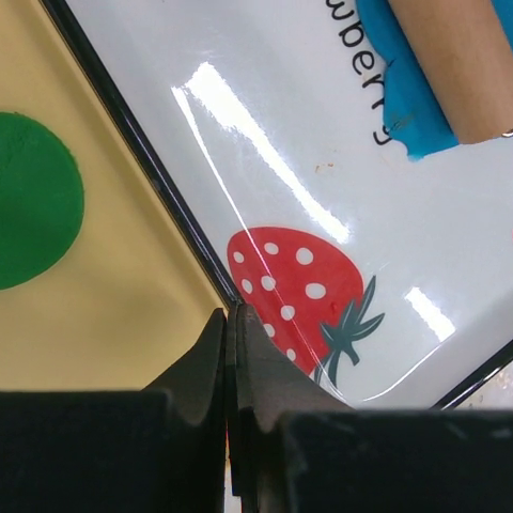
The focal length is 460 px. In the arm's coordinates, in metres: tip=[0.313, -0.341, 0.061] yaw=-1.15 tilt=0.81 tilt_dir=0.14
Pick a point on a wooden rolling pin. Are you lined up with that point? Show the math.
Wooden rolling pin: pixel (452, 27)
Spot straight below the gripper: (207, 294)
Offset right in the image ≈ 0.088 m
Offset up in the image ≈ 0.103 m
Image right, in the arm's axes = (cos(yaw), sin(yaw)) = (cos(-1.15), sin(-1.15)) = (0.408, -0.913)
Image up, in the arm's axes = (-sin(yaw), cos(yaw)) = (0.913, 0.408)
Move = offset right · image right + offset up · image up = 0.088 · (0.408, -0.913) + 0.103 · (0.913, 0.408) = (0.130, -0.038) m
Target = tip + move = (0.313, -0.341) + (0.130, -0.038) = (0.443, -0.379) m
Distance to move = √(0.130² + (-0.038)²) = 0.135 m
Lined up (within 0.02 m)? 0.135 ≥ 0.02, so no
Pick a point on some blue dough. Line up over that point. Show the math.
Blue dough: pixel (415, 120)
Spot straight below the gripper: (207, 294)
Offset right in the image ≈ 0.093 m
Offset up in the image ≈ 0.073 m
Image right, in the arm's axes = (cos(yaw), sin(yaw)) = (cos(-1.15), sin(-1.15)) = (0.408, -0.913)
Image up, in the arm's axes = (-sin(yaw), cos(yaw)) = (0.913, 0.408)
Move = offset right · image right + offset up · image up = 0.093 · (0.408, -0.913) + 0.073 · (0.913, 0.408) = (0.105, -0.055) m
Target = tip + move = (0.313, -0.341) + (0.105, -0.055) = (0.418, -0.396) m
Distance to move = √(0.105² + (-0.055)²) = 0.119 m
Lined up already (within 0.02 m)? 0.119 ≥ 0.02, so no
